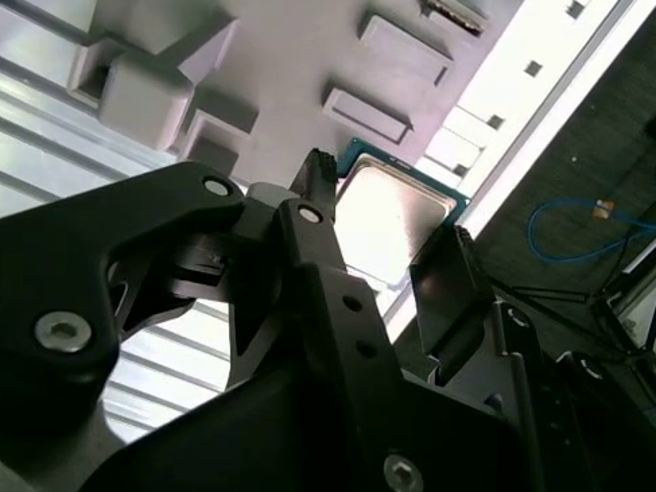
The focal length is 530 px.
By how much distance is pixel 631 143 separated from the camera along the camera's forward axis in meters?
1.227

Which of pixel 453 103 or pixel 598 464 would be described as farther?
pixel 453 103

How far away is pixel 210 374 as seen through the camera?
474 mm

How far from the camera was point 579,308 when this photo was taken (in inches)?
56.73

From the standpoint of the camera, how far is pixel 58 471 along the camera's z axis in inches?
2.46

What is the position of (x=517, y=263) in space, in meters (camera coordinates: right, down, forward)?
(0.511, 0.047, 1.416)

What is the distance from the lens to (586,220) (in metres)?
1.340

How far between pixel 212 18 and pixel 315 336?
0.273m

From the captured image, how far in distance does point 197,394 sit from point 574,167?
110.6cm

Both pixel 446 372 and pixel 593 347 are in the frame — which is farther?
pixel 593 347

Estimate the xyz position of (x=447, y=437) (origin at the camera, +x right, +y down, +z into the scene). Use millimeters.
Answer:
(18, 29, 80)

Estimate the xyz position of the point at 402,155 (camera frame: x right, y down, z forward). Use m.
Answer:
(0.050, -0.061, 0.358)

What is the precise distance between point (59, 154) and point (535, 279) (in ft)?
4.321

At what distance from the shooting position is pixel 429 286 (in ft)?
0.477

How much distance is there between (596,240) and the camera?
4.490ft

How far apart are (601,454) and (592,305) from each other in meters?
1.349

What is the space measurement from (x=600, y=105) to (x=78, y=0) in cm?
116.7

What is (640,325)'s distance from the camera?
1.323 m

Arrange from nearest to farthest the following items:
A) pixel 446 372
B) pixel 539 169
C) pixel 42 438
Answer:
pixel 42 438, pixel 446 372, pixel 539 169

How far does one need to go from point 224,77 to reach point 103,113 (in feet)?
0.462

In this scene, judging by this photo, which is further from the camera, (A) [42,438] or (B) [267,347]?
(B) [267,347]

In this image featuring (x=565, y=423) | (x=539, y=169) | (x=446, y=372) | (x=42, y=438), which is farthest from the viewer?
(x=539, y=169)

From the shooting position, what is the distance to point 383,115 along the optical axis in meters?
0.334
